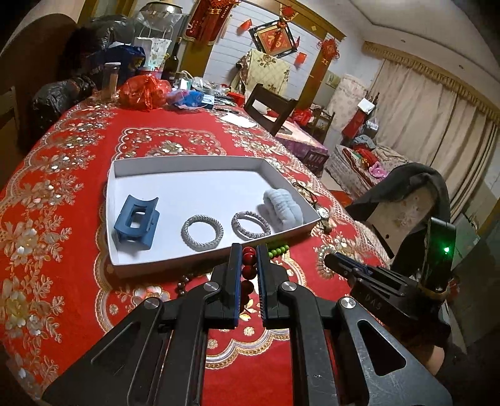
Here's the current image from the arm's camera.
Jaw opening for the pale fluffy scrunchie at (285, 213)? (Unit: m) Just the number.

0.052

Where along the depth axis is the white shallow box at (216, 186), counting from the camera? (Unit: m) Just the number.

0.366

